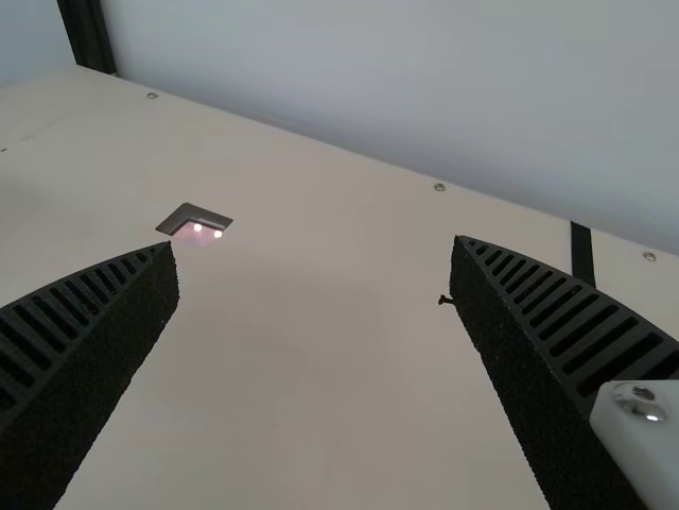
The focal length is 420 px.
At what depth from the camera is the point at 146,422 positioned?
0.970 ft

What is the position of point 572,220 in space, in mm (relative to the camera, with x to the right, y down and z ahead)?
(314, -46, 560)

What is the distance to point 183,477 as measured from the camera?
0.27m

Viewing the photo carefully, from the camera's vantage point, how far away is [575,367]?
0.07m

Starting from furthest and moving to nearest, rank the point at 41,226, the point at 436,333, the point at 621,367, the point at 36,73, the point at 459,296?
the point at 36,73 > the point at 41,226 > the point at 436,333 > the point at 459,296 > the point at 621,367

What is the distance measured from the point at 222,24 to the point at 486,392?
567 mm

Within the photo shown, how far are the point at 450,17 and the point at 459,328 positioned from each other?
0.35 meters

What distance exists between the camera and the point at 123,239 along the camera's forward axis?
1.360 feet

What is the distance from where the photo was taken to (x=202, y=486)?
10.68 inches

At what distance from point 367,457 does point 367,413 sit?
32 mm

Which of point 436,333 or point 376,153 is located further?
point 376,153

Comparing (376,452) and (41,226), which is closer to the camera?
(376,452)

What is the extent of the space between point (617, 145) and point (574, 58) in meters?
0.12

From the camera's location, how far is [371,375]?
340mm

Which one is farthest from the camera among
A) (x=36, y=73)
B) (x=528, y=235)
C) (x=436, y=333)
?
(x=36, y=73)

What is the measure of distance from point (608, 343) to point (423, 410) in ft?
0.89

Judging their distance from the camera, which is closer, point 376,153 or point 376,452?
point 376,452

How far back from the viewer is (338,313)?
1.248 feet

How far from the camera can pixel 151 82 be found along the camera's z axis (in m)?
0.68

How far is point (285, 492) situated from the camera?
0.27m

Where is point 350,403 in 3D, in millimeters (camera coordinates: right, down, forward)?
(8, 115, 322)

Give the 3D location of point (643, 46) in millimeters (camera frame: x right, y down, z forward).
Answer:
(310, -213, 422)

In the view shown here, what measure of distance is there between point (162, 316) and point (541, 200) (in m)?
0.56
